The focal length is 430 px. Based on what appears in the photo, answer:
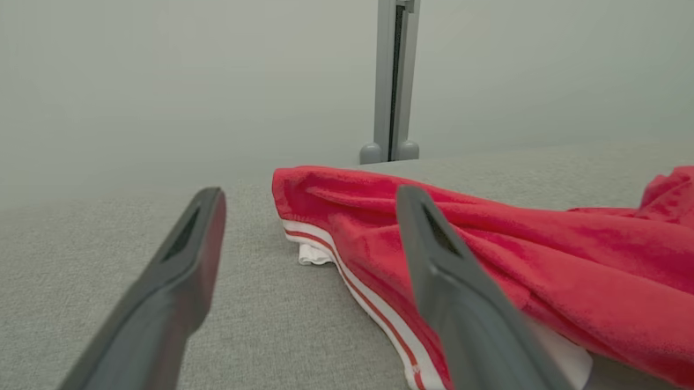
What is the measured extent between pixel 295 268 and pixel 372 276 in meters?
0.079

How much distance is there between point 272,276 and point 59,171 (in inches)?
24.33

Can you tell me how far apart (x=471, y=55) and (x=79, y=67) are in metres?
0.647

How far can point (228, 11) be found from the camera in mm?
641

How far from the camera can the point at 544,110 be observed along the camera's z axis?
0.839m

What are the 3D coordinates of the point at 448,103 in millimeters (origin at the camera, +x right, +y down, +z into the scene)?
(185, -168, 795)

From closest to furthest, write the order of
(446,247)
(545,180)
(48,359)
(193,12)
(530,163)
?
(446,247)
(48,359)
(545,180)
(530,163)
(193,12)

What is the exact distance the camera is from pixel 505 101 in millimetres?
813

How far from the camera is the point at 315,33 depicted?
685 millimetres

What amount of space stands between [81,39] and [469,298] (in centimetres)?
73.3

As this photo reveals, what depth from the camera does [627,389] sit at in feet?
0.768

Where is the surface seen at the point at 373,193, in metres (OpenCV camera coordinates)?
(0.017, -0.001, 0.284)

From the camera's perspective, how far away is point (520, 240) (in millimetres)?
242

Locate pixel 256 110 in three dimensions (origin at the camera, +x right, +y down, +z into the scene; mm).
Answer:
(-156, -146, 733)

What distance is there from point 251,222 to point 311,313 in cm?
12.1

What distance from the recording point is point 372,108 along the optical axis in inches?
30.47

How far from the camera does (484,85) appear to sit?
2.584 ft

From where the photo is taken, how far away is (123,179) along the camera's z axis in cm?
74.7

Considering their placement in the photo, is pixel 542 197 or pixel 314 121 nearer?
pixel 542 197

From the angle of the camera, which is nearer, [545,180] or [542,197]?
[542,197]

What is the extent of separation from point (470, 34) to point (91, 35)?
2.003ft

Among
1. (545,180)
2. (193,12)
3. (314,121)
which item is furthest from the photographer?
(314,121)
